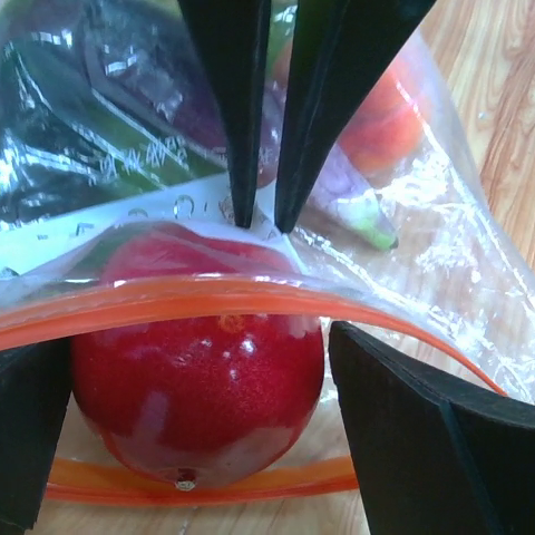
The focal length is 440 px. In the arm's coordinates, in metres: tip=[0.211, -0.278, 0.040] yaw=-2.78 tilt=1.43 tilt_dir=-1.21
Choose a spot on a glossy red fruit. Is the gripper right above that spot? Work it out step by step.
Glossy red fruit: at (200, 385)
Spot straight below the gripper: (204, 325)
Offset right in the image ≈ 0.000 m
Offset up in the image ≈ -0.034 m
Image right, in the arm's axes = (cos(yaw), sin(yaw)) = (cos(-2.78), sin(-2.78)) = (-0.935, -0.354)
Image up, in the arm's axes = (-sin(yaw), cos(yaw)) = (0.354, -0.935)
Move = offset right × image right + offset up × image up = 0.000 × (-0.935, -0.354) + (-0.034) × (0.354, -0.935) = (-0.012, 0.032) m
Goal = tip + move = (0.211, -0.278) + (-0.012, 0.032) = (0.199, -0.246) m
Distance to move = √((-0.012)² + 0.032²) = 0.034 m
Lined up (within 0.02 m)? 0.034 ≥ 0.02, so no
